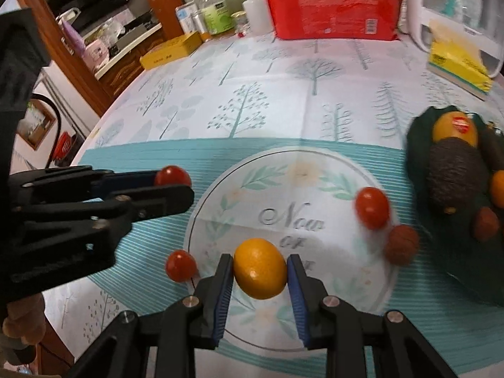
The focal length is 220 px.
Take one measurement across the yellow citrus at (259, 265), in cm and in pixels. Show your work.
Physical size ~ 3.4 cm
Edges: (257, 238), (263, 300)
Size in the image = sqrt((263 - 257)**2 + (300 - 238)**2) = 62 px
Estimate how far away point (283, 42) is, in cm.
38.5
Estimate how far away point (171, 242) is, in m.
0.212
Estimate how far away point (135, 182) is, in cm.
12.7
